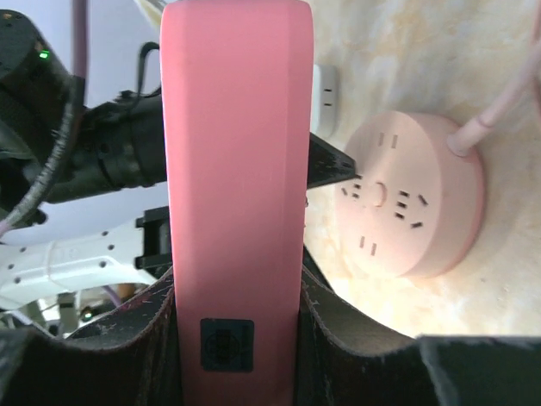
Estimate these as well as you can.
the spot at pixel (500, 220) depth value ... 7.3 inches
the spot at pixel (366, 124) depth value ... 9.4 inches
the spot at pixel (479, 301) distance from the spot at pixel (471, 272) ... 0.6 inches
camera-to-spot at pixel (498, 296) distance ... 7.3 inches
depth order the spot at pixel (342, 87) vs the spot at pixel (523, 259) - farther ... the spot at pixel (342, 87)
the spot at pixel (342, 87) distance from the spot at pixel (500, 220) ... 7.2 inches
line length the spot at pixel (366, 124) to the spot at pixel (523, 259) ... 4.5 inches
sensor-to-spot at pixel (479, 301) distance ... 7.7 inches
